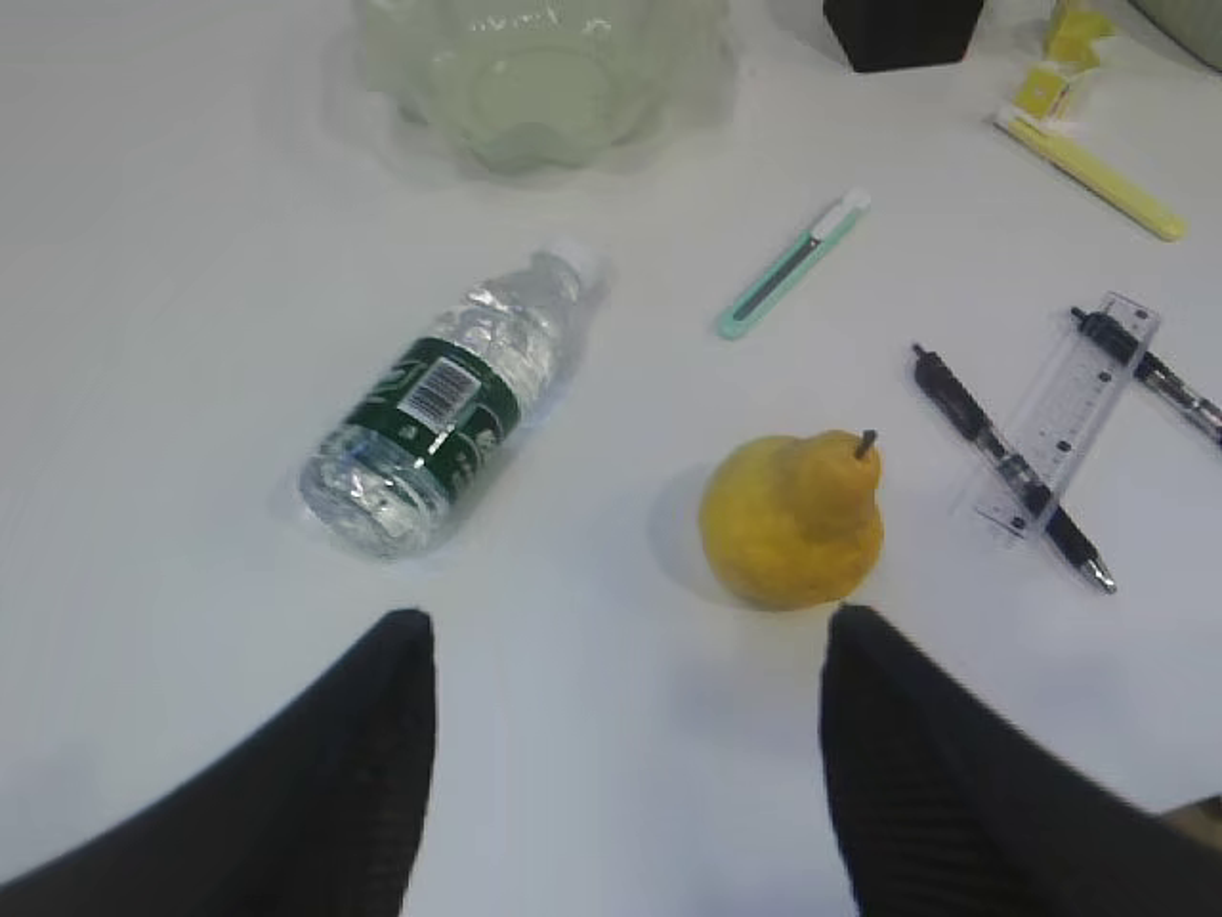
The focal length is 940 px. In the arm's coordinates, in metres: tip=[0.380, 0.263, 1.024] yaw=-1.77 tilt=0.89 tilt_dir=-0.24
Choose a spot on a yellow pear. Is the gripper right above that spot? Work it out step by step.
Yellow pear: pixel (791, 524)
Spot straight below the gripper: (573, 872)
Error right in the image ≈ 0.077 m
Error up in the image ≈ 0.117 m
Image right, in the arm's axes = (cos(yaw), sin(yaw)) = (cos(-1.77), sin(-1.77)) = (-0.198, -0.980)
Image up, in the arm's axes = (-sin(yaw), cos(yaw)) = (0.980, -0.198)
Move = error right * image right + error up * image up = 0.077 * (-0.198, -0.980) + 0.117 * (0.980, -0.198) = (0.099, -0.099) m
Goal = tip + move = (0.380, 0.263) + (0.099, -0.099) = (0.479, 0.164) m
Length of the move = sqrt(0.099^2 + (-0.099)^2) = 0.140 m
Lined up (within 0.02 m)? 0.140 >= 0.02, so no
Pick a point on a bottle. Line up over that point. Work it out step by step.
Bottle: pixel (388, 476)
Spot straight below the gripper: (573, 872)
Error right in the image ≈ -0.081 m
Error up in the image ≈ 0.138 m
Image right, in the arm's axes = (cos(yaw), sin(yaw)) = (cos(-1.77), sin(-1.77)) = (-0.198, -0.980)
Image up, in the arm's axes = (-sin(yaw), cos(yaw)) = (0.980, -0.198)
Move = error right * image right + error up * image up = -0.081 * (-0.198, -0.980) + 0.138 * (0.980, -0.198) = (0.151, 0.052) m
Goal = tip + move = (0.380, 0.263) + (0.151, 0.052) = (0.531, 0.315) m
Length of the move = sqrt(0.151^2 + 0.052^2) = 0.160 m
Lined up already (within 0.02 m)? 0.160 >= 0.02, so no
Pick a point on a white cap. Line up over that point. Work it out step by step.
White cap: pixel (575, 253)
Spot straight below the gripper: (573, 872)
Error right in the image ≈ -0.010 m
Error up in the image ≈ 0.270 m
Image right, in the arm's axes = (cos(yaw), sin(yaw)) = (cos(-1.77), sin(-1.77)) = (-0.198, -0.980)
Image up, in the arm's axes = (-sin(yaw), cos(yaw)) = (0.980, -0.198)
Move = error right * image right + error up * image up = -0.010 * (-0.198, -0.980) + 0.270 * (0.980, -0.198) = (0.267, -0.044) m
Goal = tip + move = (0.380, 0.263) + (0.267, -0.044) = (0.647, 0.219) m
Length of the move = sqrt(0.267^2 + (-0.044)^2) = 0.271 m
Lined up already (within 0.02 m)? 0.271 >= 0.02, so no
